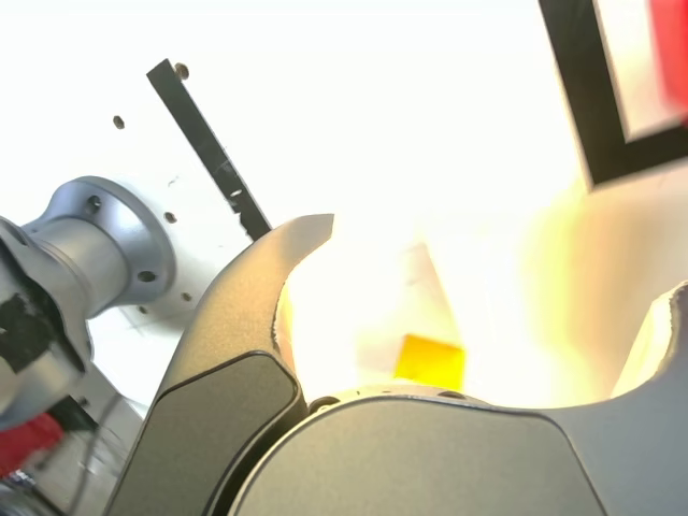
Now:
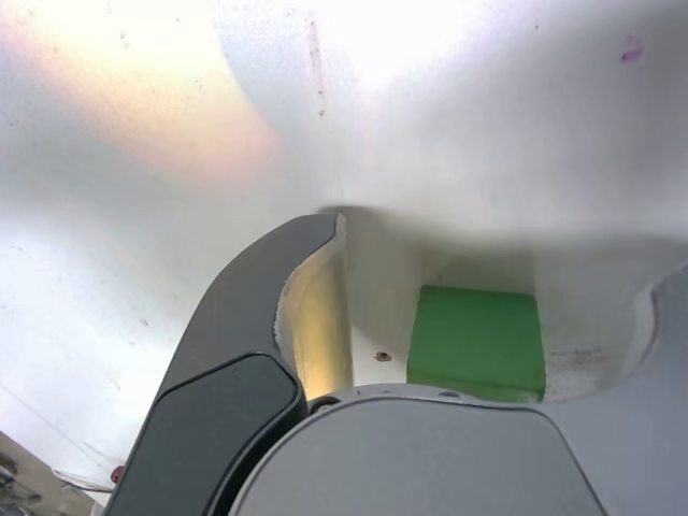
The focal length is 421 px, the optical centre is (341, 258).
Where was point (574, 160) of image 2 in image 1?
out of view
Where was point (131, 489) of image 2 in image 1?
on the gripper
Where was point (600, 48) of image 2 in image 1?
out of view
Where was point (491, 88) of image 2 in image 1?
out of view
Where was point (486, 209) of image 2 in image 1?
out of view
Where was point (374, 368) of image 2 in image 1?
out of view
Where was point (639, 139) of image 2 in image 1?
out of view
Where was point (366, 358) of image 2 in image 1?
out of view
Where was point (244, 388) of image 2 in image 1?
on the gripper
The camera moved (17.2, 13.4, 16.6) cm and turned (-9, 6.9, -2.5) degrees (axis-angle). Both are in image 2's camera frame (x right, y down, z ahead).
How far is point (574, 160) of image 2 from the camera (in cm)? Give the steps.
Same point in image 1: out of view, so can't triangulate
Estimated depth ≈ 11.0 cm
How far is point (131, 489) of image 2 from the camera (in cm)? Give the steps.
Same point in image 1: it moves with the camera, so can't triangulate
Estimated depth ≈ 5.9 cm
